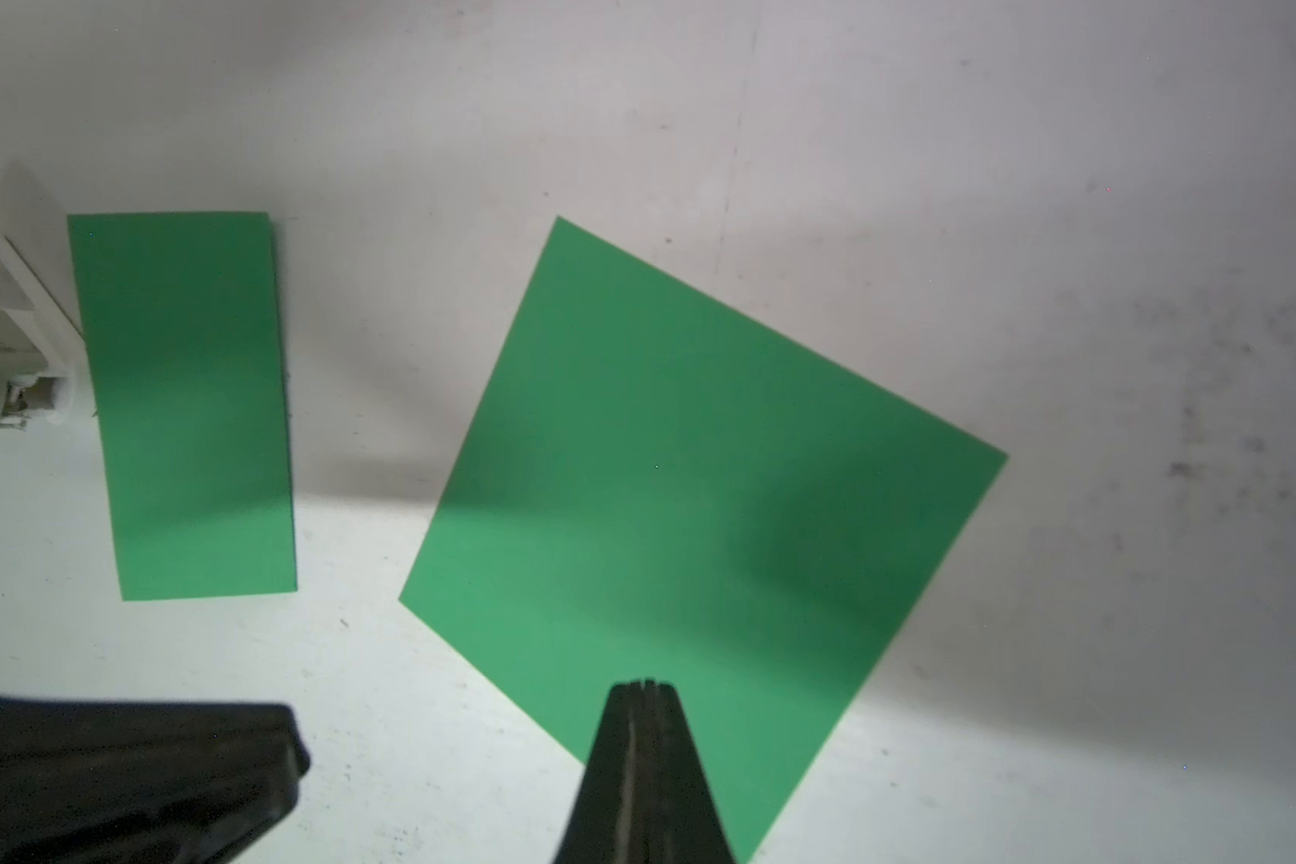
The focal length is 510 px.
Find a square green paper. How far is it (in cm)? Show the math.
Location: (700, 516)
Edge pixels: (465, 438), (876, 659)
Apparent size = √((876 − 465)² + (659 − 438)²) = 467 px
Actual size ≈ 11.7 cm
Depth = focal length × actual size / apparent size = 510 × 11.7 / 467 = 12.8 cm
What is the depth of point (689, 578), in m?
0.129
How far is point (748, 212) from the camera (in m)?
0.120
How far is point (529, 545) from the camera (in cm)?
14.4
